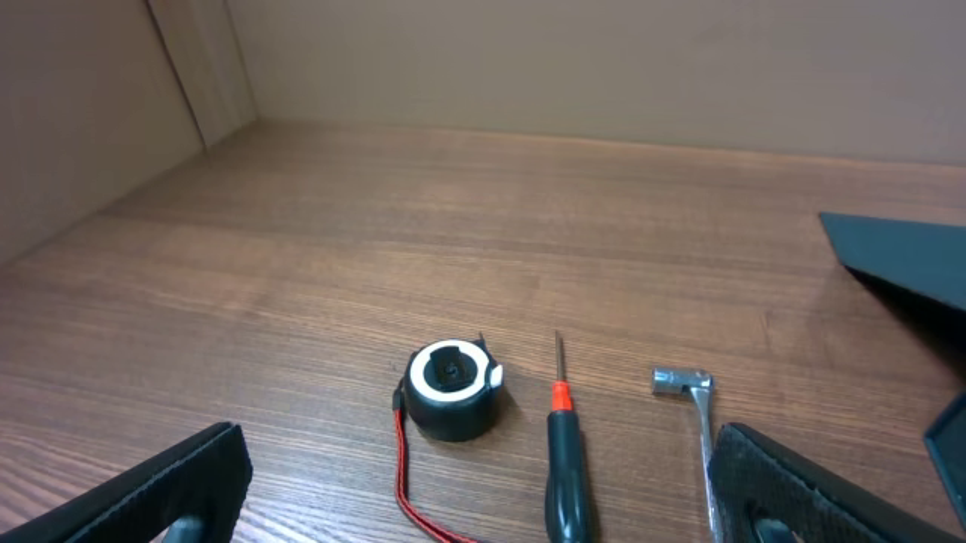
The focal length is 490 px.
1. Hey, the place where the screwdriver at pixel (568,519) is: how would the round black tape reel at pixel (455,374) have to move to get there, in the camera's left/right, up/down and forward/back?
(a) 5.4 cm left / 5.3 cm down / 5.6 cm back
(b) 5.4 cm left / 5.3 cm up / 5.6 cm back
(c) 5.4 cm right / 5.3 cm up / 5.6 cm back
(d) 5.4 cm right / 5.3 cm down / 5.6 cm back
d
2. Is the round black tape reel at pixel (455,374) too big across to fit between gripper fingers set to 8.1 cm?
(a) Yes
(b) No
b
